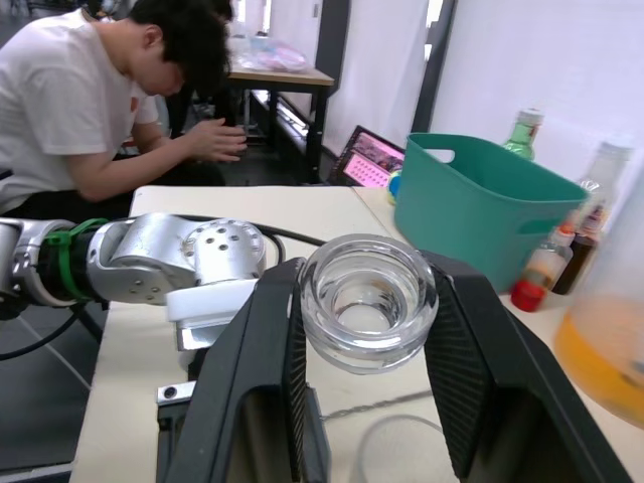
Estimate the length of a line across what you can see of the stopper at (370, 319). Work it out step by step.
Real span: about 3.1 cm
Edges: (364, 234), (375, 372)
Apparent span = sqrt((375 - 364)^2 + (372 - 234)^2) = 138 px
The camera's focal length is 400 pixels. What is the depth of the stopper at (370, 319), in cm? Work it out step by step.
Distance = focal length * real span / apparent span = 400 * 3.1 / 138 = 9.0 cm
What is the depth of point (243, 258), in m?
0.268
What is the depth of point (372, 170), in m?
1.268
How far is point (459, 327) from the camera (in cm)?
6.9
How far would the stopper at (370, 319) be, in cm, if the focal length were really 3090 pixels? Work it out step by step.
Distance = focal length * real span / apparent span = 3090 * 3.1 / 138 = 69.4 cm
